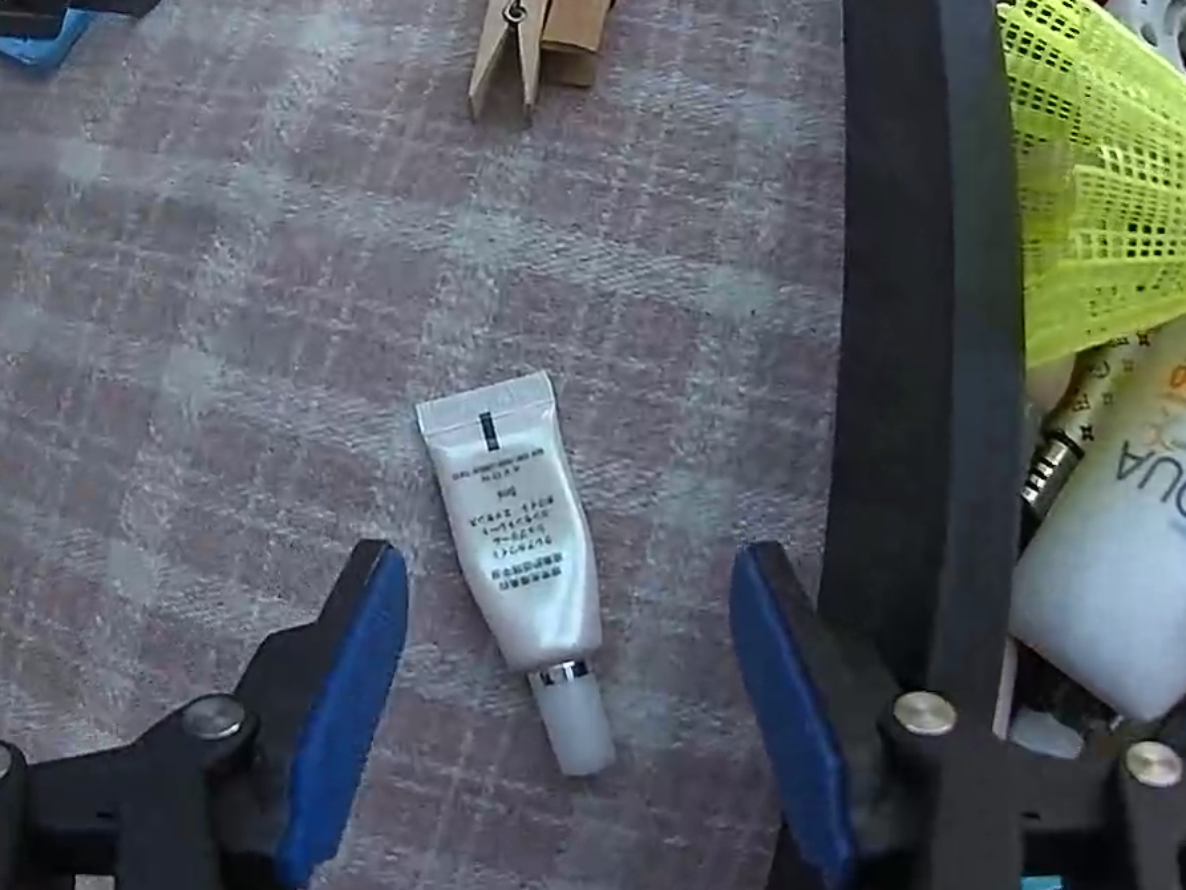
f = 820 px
[request] If a torch held at the camera lights two identical objects, which ends up lit more strongly, the yellow shuttlecock at column 1150, row 206 or the small white tube at column 519, row 537?
[reply] the yellow shuttlecock
[request] If this picture were rotated 180 degrees, would the yellow shuttlecock at column 1150, row 206 end up to the left or right of the small white tube at column 519, row 537?
[reply] left
[request] Would a camera move just long enough to touch the small white tube at column 519, row 537 be too short to touch the yellow shuttlecock at column 1150, row 206?
[reply] no
[request] A person stands across from the camera looking straight at it. To that person, is the yellow shuttlecock at column 1150, row 206 on the right or left side of the small white tube at column 519, row 537?
[reply] left
